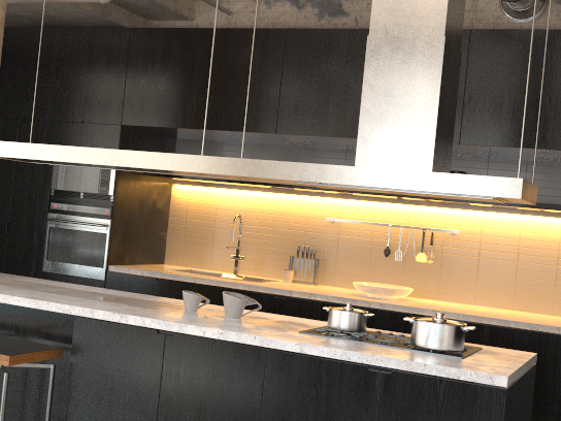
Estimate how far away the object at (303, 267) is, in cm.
807.4
